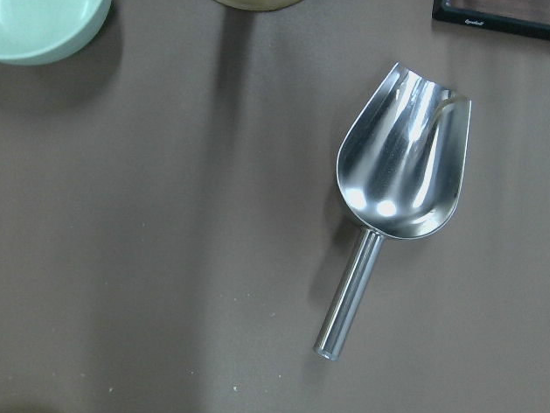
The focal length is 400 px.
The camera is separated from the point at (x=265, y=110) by 33.3 centimeters.
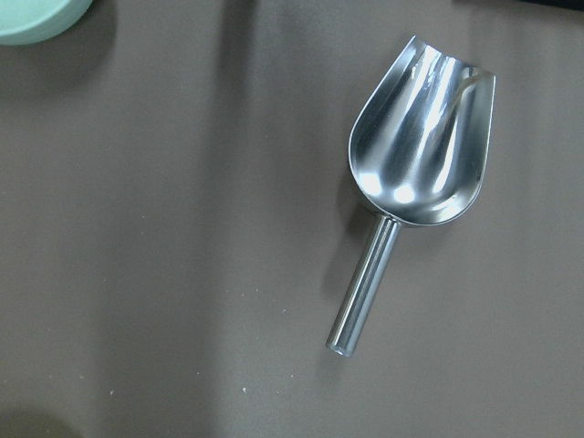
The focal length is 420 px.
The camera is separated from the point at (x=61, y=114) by 31.2 centimeters.
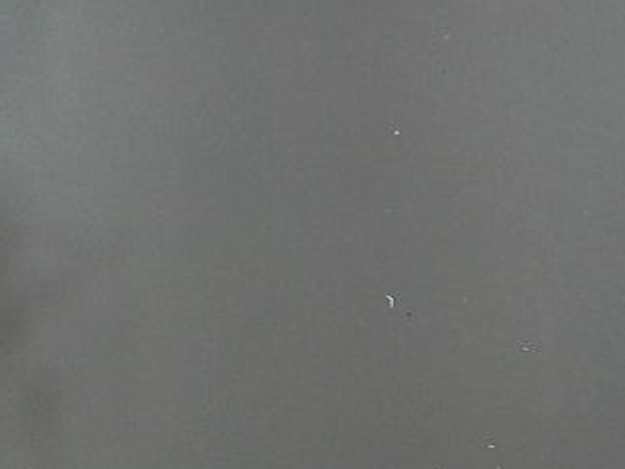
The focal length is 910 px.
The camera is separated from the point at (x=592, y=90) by 45.3 centimeters.
